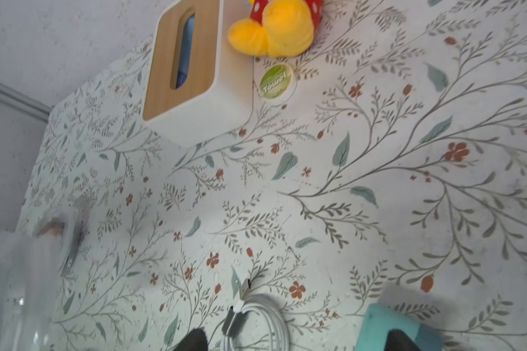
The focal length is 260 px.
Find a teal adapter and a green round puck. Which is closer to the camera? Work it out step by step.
Teal adapter: pixel (374, 344), depth ≈ 16.2 cm
Green round puck: pixel (275, 79), depth ≈ 29.2 cm
Compare the depths: 16.2 < 29.2
Closer to the camera: teal adapter
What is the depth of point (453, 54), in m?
0.218
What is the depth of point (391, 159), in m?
0.218
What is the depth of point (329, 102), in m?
0.263
